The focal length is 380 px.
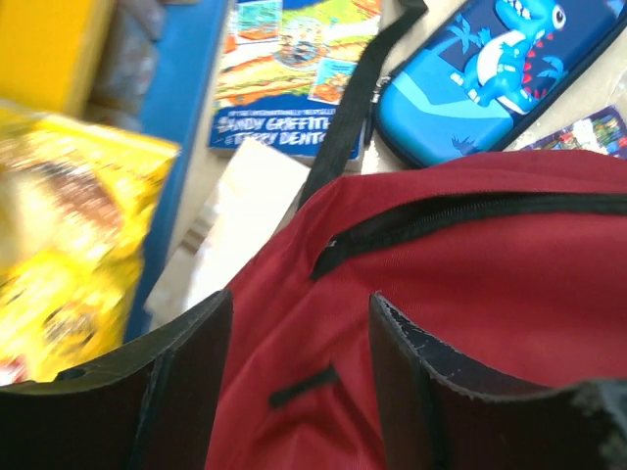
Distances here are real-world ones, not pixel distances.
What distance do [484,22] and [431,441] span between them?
0.310 m

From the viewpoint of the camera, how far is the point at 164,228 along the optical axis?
332 millimetres

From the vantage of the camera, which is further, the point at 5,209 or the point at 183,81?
the point at 183,81

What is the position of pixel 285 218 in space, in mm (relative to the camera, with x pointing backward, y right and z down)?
(-285, -25, -14)

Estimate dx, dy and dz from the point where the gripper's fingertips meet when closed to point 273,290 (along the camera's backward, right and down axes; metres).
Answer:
(-0.079, -0.019, 0.007)

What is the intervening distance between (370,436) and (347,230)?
11.8cm

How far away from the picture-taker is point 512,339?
231 millimetres

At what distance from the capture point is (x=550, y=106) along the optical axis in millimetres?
289

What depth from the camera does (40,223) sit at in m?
0.197

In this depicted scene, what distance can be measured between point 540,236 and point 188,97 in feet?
0.993

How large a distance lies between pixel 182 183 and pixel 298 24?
0.169m

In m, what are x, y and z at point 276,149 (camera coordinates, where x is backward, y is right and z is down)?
(-0.310, -0.035, -0.072)

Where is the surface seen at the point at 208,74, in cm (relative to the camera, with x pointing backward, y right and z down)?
(-34.4, -10.1, -14.8)

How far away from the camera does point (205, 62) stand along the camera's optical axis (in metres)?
0.345

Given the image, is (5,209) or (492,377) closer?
(492,377)

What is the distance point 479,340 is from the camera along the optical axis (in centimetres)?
23.6

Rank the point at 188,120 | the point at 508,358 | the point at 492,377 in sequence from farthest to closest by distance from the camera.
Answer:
the point at 188,120
the point at 508,358
the point at 492,377

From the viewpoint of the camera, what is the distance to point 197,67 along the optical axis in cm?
34.5

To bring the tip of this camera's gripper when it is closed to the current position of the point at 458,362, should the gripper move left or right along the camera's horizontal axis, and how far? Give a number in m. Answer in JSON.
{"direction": "right", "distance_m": 0.038}

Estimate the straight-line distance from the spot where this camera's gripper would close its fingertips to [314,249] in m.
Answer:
0.084

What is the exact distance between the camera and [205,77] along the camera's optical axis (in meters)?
0.343

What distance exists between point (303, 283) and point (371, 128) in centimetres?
15.0

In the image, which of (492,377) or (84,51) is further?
(84,51)

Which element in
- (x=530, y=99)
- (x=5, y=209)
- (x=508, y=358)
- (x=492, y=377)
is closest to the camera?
(x=492, y=377)

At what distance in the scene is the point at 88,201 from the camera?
0.662 ft

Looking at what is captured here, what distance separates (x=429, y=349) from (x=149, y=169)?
0.179 meters

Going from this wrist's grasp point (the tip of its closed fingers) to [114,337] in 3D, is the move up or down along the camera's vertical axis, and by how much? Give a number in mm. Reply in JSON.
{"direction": "down", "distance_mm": 32}
